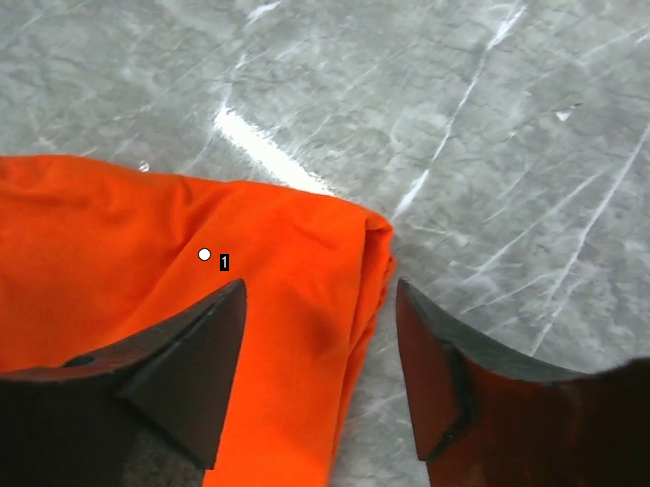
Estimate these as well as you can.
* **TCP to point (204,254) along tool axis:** 54 mm
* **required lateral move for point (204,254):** Left
